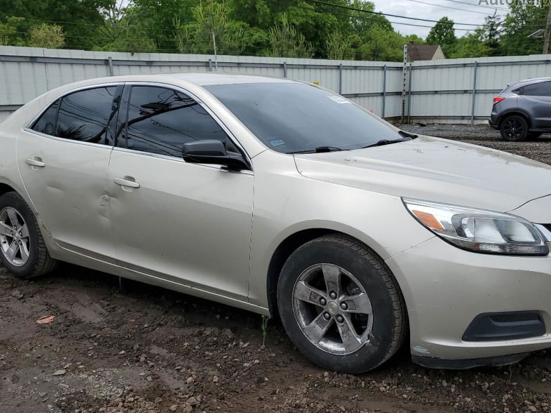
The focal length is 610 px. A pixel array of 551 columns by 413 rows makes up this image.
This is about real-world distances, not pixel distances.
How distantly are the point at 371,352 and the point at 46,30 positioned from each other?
2171 cm

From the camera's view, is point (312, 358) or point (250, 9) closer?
point (312, 358)

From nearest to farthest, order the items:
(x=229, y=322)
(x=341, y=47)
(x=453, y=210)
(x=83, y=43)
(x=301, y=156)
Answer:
(x=453, y=210) < (x=301, y=156) < (x=229, y=322) < (x=341, y=47) < (x=83, y=43)

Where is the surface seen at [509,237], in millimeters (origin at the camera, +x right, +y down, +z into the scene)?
(1109, 146, 2841)

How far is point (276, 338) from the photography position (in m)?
3.84

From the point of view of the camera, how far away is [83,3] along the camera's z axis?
4964 centimetres

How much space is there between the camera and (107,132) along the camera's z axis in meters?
4.33

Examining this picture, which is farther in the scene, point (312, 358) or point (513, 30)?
point (513, 30)

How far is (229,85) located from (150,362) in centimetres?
189

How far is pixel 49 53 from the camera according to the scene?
43.9 feet

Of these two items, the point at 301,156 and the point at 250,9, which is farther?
the point at 250,9

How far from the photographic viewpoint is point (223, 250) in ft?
11.8

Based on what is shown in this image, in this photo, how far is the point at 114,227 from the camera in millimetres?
4156

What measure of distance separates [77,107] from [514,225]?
3294mm

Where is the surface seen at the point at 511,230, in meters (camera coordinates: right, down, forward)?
(1.12, 0.11, 2.85)

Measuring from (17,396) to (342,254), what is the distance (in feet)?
6.14

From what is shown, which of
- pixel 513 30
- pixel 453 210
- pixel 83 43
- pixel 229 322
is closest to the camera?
pixel 453 210

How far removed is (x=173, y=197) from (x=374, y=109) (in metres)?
19.5

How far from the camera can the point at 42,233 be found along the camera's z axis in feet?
15.6

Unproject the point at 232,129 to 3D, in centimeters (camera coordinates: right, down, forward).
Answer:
(-26, -46, 370)

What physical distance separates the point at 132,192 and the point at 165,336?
965mm

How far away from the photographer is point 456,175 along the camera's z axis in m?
3.22

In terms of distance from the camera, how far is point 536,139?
54.2 feet
